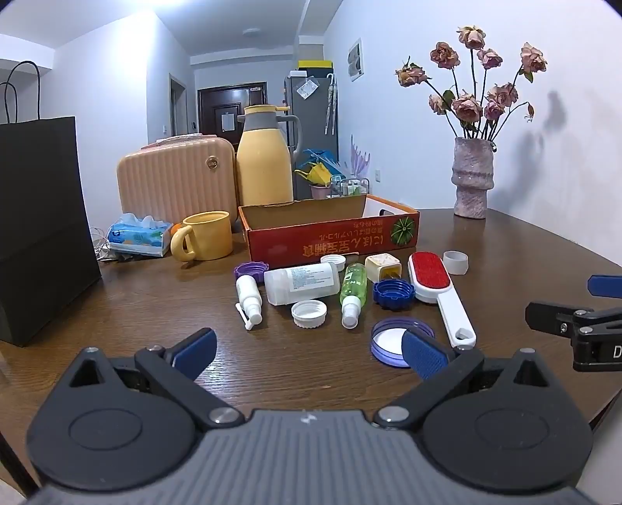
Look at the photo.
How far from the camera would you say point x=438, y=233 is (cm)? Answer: Approximately 64.7 cm.
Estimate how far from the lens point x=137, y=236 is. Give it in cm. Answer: Point x=137, y=236 sits about 54.2 cm away.
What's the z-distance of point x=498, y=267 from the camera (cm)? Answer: The depth is 44.9 cm.
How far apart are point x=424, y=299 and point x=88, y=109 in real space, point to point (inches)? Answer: My estimate is 135.6 in.
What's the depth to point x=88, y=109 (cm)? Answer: About 209.1 cm from the camera.
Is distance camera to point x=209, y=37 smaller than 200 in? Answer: Yes
